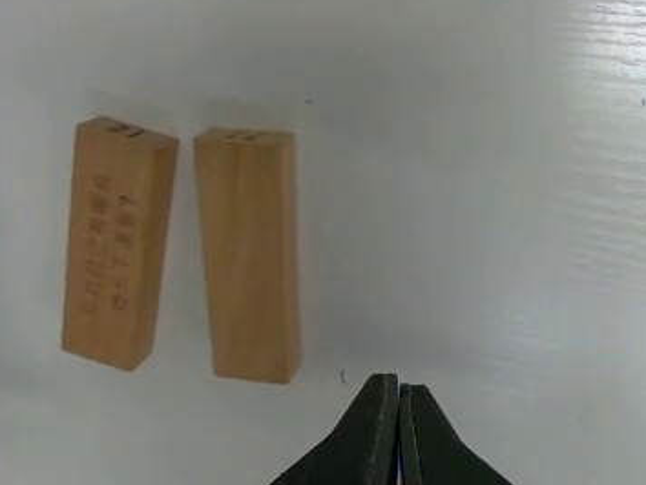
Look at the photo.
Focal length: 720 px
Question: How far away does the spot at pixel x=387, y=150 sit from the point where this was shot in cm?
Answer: Approximately 20.2 cm

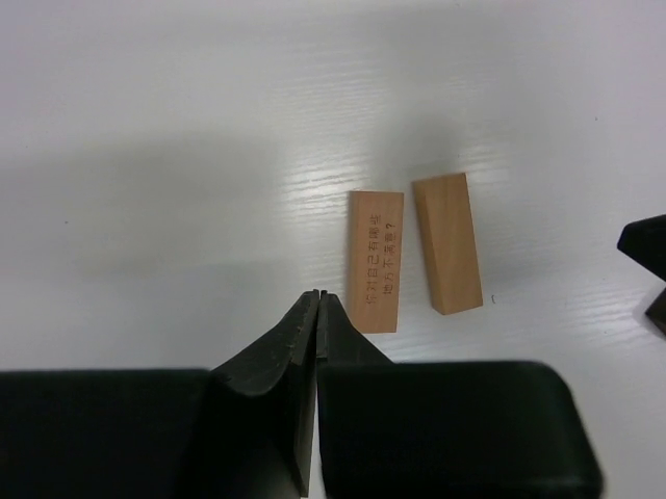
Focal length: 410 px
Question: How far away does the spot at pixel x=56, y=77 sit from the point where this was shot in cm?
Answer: Approximately 18.6 cm

